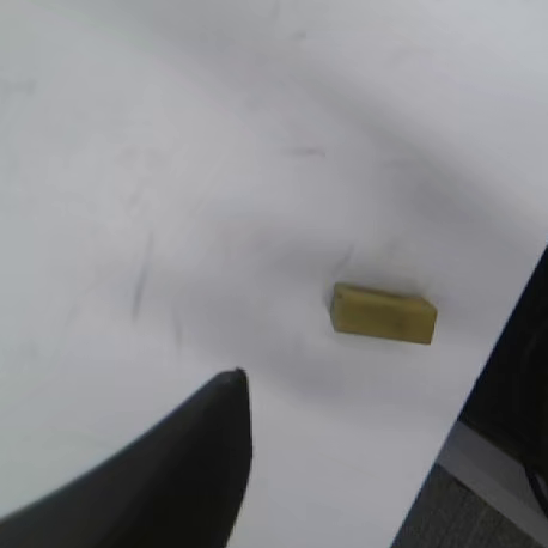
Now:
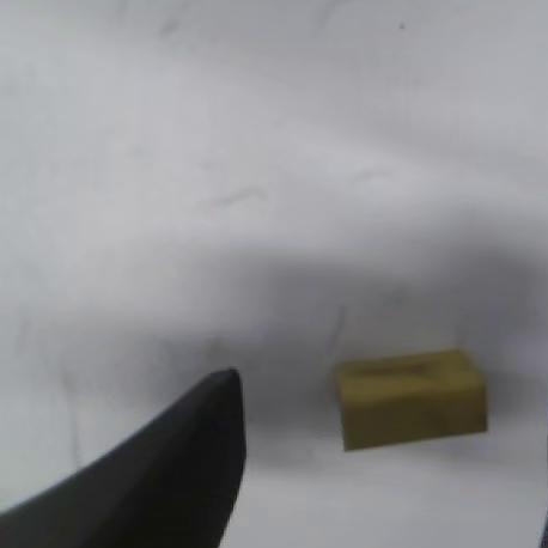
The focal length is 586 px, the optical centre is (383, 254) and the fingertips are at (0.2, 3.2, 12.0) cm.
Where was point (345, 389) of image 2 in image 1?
[344, 293]
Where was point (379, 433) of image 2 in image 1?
[361, 325]
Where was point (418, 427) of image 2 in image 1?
[387, 327]
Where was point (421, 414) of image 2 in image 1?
[391, 319]
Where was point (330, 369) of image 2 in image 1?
[331, 284]
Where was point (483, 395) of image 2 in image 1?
[434, 320]
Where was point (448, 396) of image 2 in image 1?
[412, 311]
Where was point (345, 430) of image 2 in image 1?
[339, 317]
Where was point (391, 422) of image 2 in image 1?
[371, 320]
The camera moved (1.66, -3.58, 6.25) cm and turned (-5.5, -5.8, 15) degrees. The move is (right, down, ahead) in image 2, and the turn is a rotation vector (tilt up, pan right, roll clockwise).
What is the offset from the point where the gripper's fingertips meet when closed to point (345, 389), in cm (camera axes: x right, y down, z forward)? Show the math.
Match in image 1: (344, 293)
Lens distortion: small
Corrected for the turn = (344, 293) rotated by (5.5, 5.8, -15) degrees = (407, 238)
Disparity in y = 238 - 389 = -151 px
Pixels from centre = 238 - 254 = -16 px
Depth = (focal length · move down - pixels from centre · move ahead) / disparity = (586 · (-3.58) - (-16) · 6.25) / (-151) = (-2097.88 - (-100)) / (-151) = -1997.88 / (-151) = 13.2 cm
Right of the camera = (x - centre x) · depth / focal length = (345 - 383) · 13.2 / 586 = -0.9 cm
Down from the camera = (y - centre y) · depth / focal length = (389 - 254) · 13.2 / 586 = 3.0 cm
From the fingertips = (right, down, depth) - fingertips = (-0.9, 3.0, 13.2) - (0.2, 3.2, 12.0) = (-1.1, -0.2, 1.2) cm
Would the fingertips close on that exact spot? maybe
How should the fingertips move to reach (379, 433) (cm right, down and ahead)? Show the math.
Match in image 1: (361, 325)
Lens distortion: small
Corrected for the turn = (361, 325) rotated by (5.5, 5.8, -15) degrees = (431, 265)
Disparity in y = 265 - 433 = -168 px
Pixels from centre = 265 - 254 = 11 px
Depth = (focal length · move down - pixels from centre · move ahead) / disparity = (586 · (-3.58) - 11 · 6.25) / (-168) = (-2097.88 - 68.75) / (-168) = -2166.63 / (-168) = 12.9 cm
Right of the camera = (x - centre x) · depth / focal length = (379 - 383) · 12.9 / 586 = -0.1 cm
Down from the camera = (y - centre y) · depth / focal length = (433 - 254) · 12.9 / 586 = 3.9 cm
From the fingertips = (right, down, depth) - fingertips = (-0.1, 3.9, 12.9) - (0.2, 3.2, 12.0) = (-0.3, 0.7, 0.9) cm
Would the fingertips close on that exact spot? maybe
